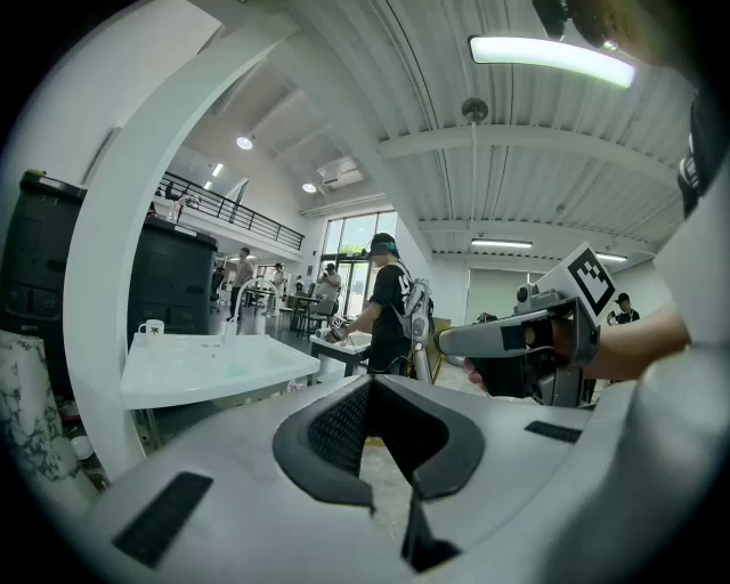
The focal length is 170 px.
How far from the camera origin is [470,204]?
2357 millimetres

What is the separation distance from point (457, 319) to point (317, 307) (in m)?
3.647

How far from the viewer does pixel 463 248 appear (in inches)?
163.73

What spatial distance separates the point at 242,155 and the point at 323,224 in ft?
12.948

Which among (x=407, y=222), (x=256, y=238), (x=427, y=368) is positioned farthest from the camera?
(x=256, y=238)

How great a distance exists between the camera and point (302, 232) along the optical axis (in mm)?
7131

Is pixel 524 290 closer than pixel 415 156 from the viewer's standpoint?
Yes

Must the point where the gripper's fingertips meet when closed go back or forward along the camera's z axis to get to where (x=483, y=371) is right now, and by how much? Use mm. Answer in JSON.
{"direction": "forward", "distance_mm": 36}

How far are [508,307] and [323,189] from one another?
732.9 cm

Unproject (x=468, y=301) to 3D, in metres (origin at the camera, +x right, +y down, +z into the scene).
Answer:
(2.781, 0.273, 4.391)

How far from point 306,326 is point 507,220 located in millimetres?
4404

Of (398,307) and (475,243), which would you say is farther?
(475,243)

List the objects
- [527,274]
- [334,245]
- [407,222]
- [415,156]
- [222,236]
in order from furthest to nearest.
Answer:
[334,245] → [222,236] → [527,274] → [407,222] → [415,156]

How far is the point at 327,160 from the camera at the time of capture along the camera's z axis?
15.436 ft

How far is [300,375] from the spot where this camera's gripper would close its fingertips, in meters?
0.667

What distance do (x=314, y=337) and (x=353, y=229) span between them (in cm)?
593.9

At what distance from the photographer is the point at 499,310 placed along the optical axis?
13.076ft

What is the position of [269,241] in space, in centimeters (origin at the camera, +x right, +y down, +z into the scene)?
(-374.6, -193.4, 588.8)

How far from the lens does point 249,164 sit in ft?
14.038

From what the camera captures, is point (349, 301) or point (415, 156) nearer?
point (415, 156)

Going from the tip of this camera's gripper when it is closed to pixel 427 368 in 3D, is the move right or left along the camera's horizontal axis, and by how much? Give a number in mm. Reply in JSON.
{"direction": "right", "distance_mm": 352}

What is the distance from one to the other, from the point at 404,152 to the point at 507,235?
2.652 metres

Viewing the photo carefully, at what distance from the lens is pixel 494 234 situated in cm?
294.2

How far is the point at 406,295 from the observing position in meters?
1.058

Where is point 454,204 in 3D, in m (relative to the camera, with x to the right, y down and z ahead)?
(1.417, -1.436, 2.477)

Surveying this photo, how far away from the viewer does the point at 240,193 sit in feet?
15.096

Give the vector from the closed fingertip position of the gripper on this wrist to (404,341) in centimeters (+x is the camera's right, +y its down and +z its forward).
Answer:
(22.2, 26.4, 95.0)
